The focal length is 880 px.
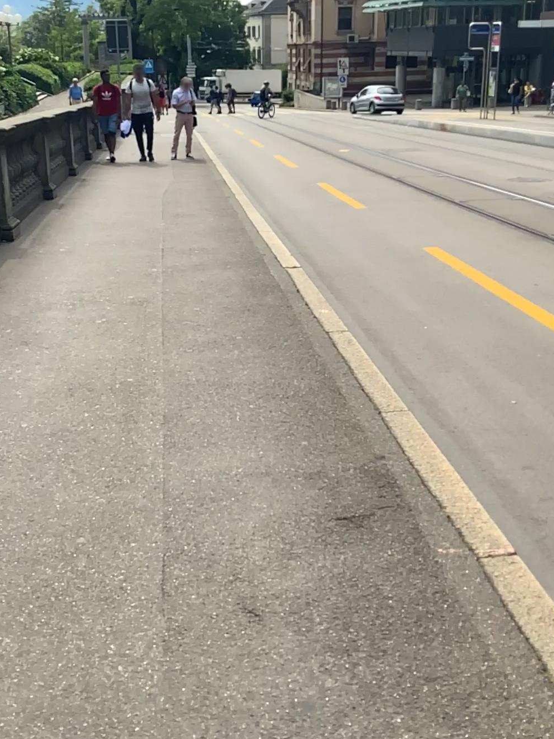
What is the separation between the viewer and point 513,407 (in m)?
4.37

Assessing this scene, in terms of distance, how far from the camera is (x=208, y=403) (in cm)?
413

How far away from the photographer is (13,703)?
7.18 ft

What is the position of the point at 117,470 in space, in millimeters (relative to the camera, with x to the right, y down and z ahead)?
(-617, 388, 3437)

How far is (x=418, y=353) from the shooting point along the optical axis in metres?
5.03

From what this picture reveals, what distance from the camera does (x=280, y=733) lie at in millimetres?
2127

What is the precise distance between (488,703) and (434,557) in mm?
674

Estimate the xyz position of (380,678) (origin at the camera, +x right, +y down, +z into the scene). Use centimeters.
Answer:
(26, 78, 232)

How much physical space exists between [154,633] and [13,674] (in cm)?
39

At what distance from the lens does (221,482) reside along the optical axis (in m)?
3.37

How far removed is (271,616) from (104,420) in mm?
1605

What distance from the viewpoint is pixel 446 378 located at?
4730 millimetres

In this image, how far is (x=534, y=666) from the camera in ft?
7.86

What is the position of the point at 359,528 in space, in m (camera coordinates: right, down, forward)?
(0.28, 0.54, 3.07)

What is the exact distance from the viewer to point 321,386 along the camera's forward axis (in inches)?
173
